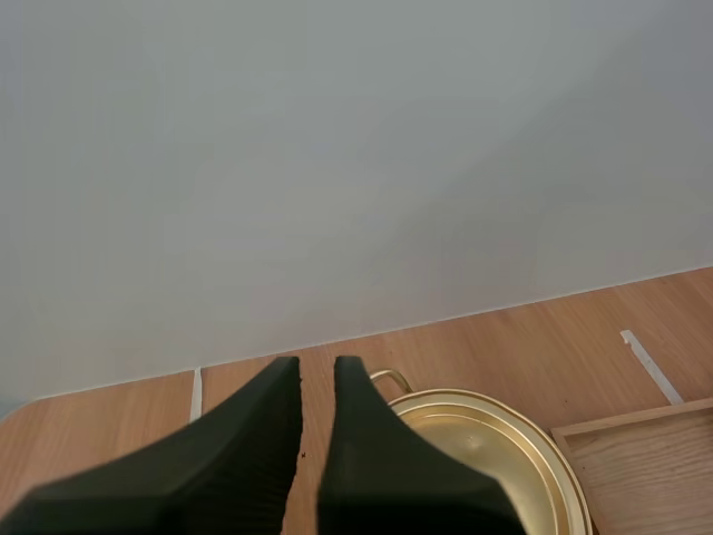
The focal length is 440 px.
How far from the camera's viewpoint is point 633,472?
350mm

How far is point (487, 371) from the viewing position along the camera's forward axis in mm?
439

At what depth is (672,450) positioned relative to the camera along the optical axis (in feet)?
1.17

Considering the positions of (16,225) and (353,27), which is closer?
(353,27)

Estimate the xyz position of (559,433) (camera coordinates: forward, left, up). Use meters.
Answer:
(0.363, -0.166, -0.145)

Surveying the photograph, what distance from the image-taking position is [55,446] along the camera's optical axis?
1.415ft

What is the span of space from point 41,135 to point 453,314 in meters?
0.40

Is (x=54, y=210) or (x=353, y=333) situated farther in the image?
(x=353, y=333)

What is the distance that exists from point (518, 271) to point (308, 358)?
0.794ft

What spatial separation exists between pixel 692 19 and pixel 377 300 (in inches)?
12.94

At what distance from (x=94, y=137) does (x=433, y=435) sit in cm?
31.5

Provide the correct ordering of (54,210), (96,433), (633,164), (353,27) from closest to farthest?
(353,27), (54,210), (633,164), (96,433)

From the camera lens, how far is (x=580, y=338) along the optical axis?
17.85 inches

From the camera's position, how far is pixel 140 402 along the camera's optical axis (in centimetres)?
45.7

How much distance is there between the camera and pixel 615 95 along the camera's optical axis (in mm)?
323

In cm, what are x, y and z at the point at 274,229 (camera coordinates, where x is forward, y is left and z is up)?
(35.8, 7.2, 2.7)

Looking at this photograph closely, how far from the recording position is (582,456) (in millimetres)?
363

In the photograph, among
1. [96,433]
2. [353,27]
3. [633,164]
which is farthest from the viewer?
[96,433]

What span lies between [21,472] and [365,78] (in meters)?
0.48

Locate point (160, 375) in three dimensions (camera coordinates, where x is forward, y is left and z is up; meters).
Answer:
(0.475, 0.221, -0.125)

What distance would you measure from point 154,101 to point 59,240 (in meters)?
0.14

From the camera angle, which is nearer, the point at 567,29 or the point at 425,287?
the point at 567,29

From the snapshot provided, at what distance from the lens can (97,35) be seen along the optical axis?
0.783ft
